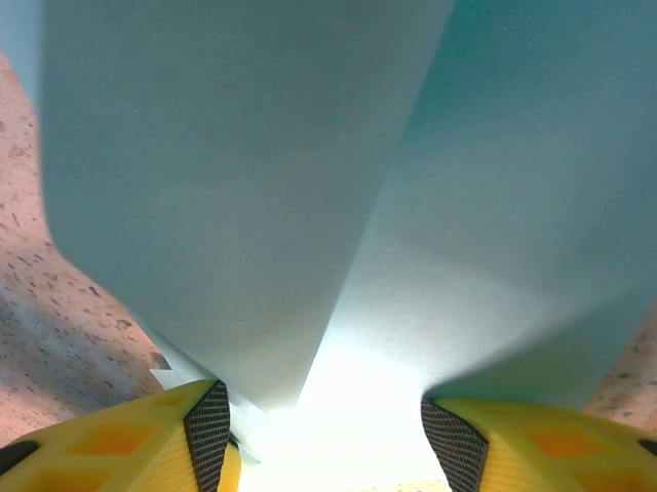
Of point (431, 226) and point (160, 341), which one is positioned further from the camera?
point (160, 341)

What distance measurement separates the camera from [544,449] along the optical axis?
63 millimetres

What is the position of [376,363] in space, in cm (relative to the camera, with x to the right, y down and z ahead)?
(0.9, 2.3, 8.0)

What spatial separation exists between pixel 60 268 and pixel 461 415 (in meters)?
0.09

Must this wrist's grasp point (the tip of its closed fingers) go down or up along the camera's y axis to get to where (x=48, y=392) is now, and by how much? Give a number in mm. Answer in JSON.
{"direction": "down", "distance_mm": 19}

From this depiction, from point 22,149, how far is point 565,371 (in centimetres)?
10.1

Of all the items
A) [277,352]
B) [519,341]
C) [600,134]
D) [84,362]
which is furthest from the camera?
[84,362]

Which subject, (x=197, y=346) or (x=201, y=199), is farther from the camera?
(x=197, y=346)

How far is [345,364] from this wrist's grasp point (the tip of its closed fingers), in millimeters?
15

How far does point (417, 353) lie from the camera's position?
7.4cm

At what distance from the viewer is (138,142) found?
0.06 metres

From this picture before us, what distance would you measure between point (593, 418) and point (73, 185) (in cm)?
10.1

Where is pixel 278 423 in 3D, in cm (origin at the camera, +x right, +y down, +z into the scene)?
(-1.4, 4.7, 10.9)

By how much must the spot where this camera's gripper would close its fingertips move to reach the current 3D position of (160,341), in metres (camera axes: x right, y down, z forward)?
(-0.044, -0.012, 0.007)

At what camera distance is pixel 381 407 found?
0.09 metres

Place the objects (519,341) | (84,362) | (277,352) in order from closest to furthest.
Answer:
(519,341) < (277,352) < (84,362)

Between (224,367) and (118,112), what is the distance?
0.06 m

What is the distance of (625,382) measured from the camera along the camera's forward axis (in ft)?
0.21

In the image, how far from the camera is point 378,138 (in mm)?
51

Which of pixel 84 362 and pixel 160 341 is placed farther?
pixel 84 362

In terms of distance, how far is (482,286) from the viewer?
60 mm

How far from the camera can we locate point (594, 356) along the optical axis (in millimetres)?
63

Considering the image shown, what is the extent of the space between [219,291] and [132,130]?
34 mm

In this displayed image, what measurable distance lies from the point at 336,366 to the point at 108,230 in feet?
0.17

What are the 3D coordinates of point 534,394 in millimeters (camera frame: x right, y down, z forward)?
(37, 26, 72)

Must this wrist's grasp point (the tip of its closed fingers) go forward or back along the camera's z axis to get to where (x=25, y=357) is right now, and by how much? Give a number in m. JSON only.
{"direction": "forward", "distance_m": 0.041}

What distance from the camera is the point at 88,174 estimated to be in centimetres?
7.0
